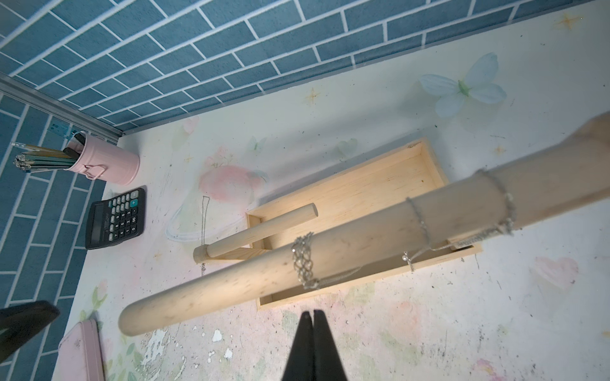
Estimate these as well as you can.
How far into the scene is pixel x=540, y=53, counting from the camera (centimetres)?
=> About 30.8 centimetres from the camera.
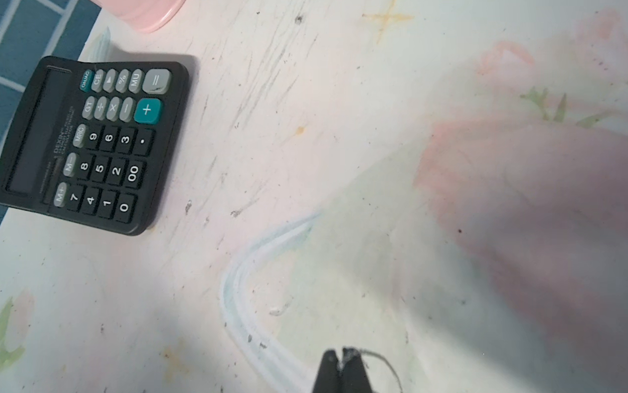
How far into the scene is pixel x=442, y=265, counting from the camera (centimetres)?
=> About 14.2 centimetres from the camera.
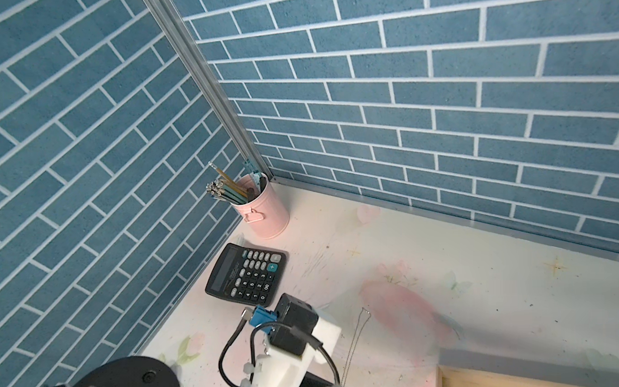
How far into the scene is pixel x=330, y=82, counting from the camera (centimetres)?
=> About 54.3 centimetres from the camera.
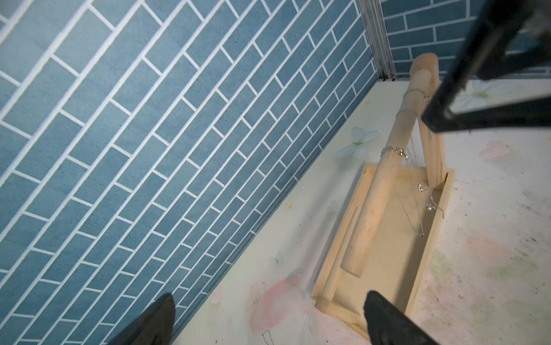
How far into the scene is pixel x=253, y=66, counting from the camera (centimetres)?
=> About 43.6 centimetres from the camera.
